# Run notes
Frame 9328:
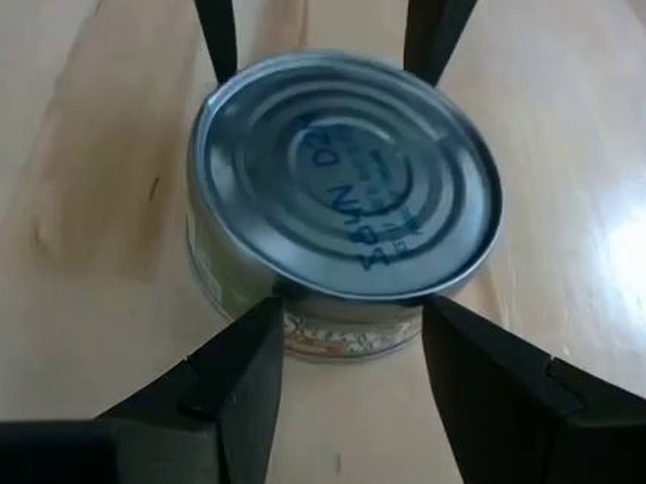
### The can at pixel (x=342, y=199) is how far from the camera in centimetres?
11.2 centimetres

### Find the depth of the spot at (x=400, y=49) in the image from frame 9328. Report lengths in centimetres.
21.5 centimetres

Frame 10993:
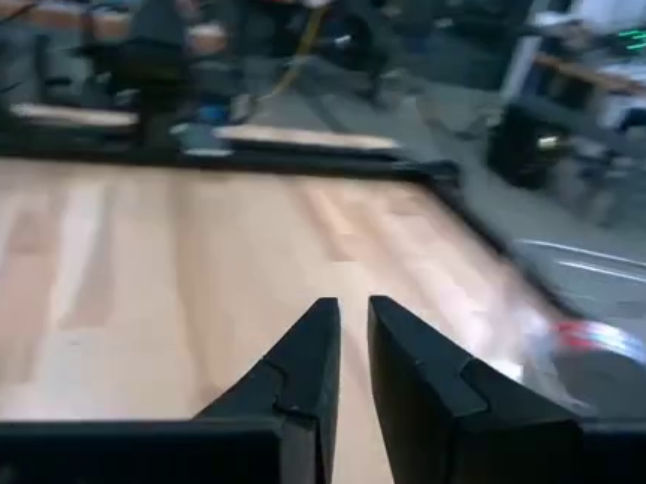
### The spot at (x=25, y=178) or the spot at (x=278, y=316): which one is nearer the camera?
the spot at (x=278, y=316)

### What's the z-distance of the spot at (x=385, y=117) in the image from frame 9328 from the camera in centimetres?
12.7 centimetres

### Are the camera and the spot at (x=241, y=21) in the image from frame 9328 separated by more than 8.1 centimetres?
yes

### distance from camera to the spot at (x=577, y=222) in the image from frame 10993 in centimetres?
324.0 centimetres

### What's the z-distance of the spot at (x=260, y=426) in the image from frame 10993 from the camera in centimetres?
3.5 centimetres

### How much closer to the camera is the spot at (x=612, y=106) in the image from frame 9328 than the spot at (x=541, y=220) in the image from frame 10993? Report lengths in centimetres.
291.8 centimetres

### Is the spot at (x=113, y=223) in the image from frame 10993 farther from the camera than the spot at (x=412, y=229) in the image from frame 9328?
yes

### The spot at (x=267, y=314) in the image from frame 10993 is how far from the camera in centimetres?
38.8 centimetres

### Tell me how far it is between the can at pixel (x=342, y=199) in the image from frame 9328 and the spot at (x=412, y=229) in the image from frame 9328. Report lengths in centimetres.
1.7 centimetres

